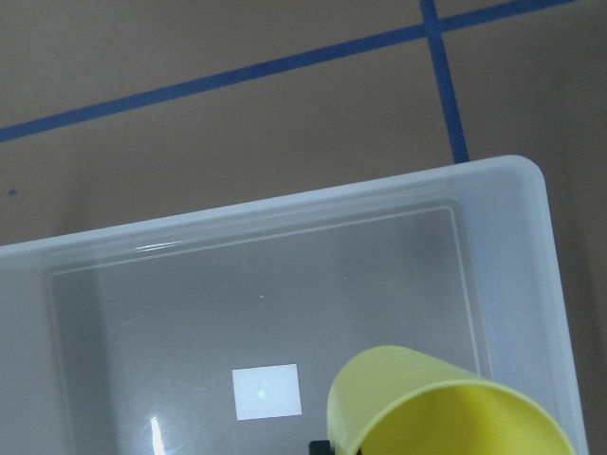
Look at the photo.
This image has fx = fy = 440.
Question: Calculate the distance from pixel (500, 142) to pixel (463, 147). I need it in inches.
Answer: Around 1.0 inches.

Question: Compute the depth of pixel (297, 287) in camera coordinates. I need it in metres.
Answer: I'd estimate 0.319 metres.

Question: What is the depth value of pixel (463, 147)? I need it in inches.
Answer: Depth: 12.1 inches.

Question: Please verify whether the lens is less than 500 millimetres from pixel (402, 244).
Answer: yep

